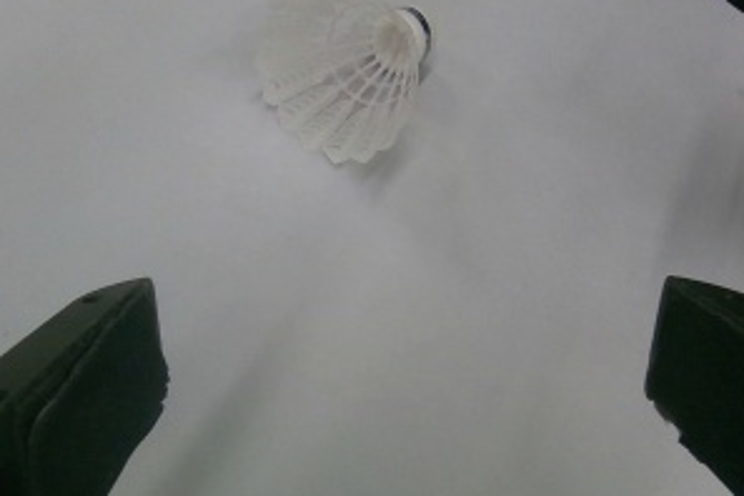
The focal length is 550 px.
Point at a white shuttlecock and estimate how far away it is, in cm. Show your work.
Position in the image: (344, 48)
Opposite edges: (265, 39), (412, 102)
Span in pixels = √((412 − 265)² + (102 − 39)²) = 160 px
Actual span ≈ 6.8 cm
Distance from the camera = focal length × actual span ÷ span in pixels = 550 × 6.8 ÷ 160 = 23.4 cm
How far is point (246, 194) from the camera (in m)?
0.20
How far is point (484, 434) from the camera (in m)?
0.18
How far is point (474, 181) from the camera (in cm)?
22.8
